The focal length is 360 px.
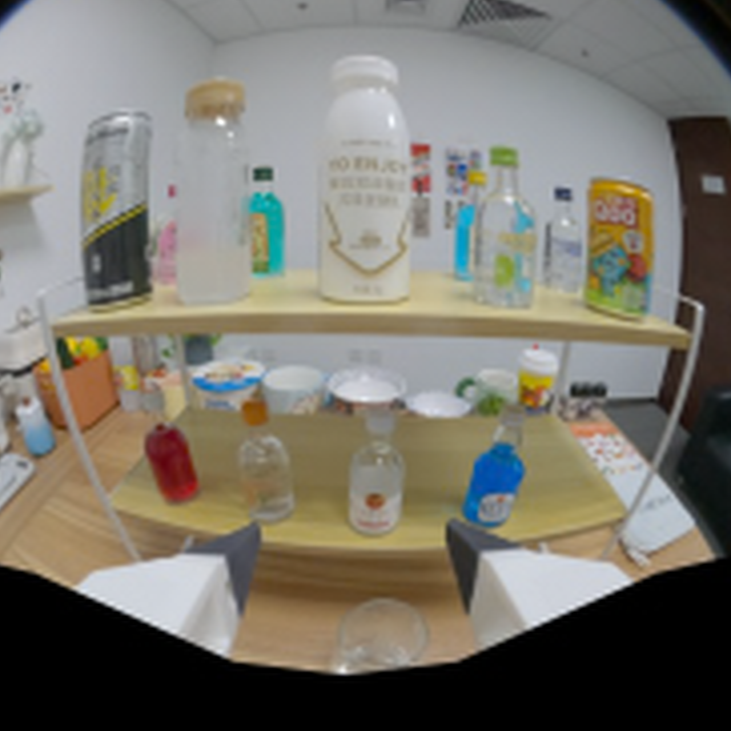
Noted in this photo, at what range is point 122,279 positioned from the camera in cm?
18.5

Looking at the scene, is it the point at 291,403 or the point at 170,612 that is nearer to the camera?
the point at 170,612

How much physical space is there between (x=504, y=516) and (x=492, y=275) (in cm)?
17.8

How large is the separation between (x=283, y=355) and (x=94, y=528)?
182.8cm

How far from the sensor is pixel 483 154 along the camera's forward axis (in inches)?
66.06

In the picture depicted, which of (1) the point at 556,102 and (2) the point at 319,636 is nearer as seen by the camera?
(2) the point at 319,636

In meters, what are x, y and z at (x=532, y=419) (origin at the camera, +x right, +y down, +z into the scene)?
(0.210, 0.068, 0.403)

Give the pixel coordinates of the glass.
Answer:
(379, 632)

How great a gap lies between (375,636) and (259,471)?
169 millimetres

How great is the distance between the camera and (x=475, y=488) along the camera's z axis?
24.1 cm

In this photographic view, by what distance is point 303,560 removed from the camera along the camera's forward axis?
0.382m

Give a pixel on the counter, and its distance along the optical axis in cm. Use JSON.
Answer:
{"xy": [299, 636], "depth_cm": 27.8}

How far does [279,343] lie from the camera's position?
6.975 ft

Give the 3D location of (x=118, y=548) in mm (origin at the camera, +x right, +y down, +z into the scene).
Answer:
(-332, 254, 339)

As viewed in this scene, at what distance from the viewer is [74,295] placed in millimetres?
874

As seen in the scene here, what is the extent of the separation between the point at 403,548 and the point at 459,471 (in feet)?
0.357

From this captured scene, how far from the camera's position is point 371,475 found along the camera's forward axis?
0.223 m

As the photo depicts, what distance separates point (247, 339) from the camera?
6.981ft

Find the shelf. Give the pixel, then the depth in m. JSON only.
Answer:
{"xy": [379, 327], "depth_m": 0.170}
